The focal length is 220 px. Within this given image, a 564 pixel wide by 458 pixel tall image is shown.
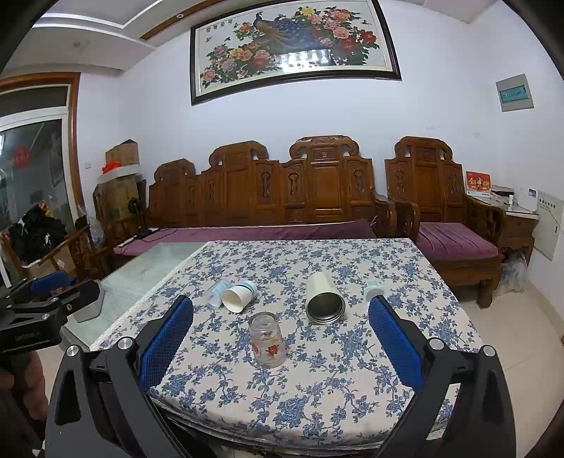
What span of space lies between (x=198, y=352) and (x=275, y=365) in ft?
0.577

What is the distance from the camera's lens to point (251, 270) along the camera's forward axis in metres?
0.765

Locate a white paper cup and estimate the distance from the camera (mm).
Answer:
[239,297], 523 mm

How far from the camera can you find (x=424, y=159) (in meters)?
1.304

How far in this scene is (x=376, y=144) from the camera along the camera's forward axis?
141.4 cm

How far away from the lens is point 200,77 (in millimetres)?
1496

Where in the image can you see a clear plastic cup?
[216, 292]

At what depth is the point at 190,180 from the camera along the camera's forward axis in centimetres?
181.6

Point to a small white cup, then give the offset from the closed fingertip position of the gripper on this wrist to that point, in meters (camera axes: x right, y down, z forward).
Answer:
[374, 288], offset (0.229, 0.088, 0.359)

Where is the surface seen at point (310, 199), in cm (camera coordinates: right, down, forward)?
(22.0, -28.4, 158.2)

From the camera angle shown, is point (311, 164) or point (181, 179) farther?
point (181, 179)

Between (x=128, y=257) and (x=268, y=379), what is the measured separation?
1.558 metres

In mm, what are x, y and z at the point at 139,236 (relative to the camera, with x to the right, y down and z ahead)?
(-1290, -13, 1679)

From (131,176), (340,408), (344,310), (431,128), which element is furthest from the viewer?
(131,176)

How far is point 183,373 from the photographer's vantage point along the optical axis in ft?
1.146

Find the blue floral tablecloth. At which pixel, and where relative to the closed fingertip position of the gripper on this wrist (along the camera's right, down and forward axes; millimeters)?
(317, 388), offset (64, 229, 184)

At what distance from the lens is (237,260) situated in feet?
2.787

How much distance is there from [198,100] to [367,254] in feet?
6.166

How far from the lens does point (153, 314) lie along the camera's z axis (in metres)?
0.534

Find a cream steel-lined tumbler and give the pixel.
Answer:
(324, 297)

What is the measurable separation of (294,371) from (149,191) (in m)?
2.312

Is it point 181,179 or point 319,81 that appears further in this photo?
point 181,179
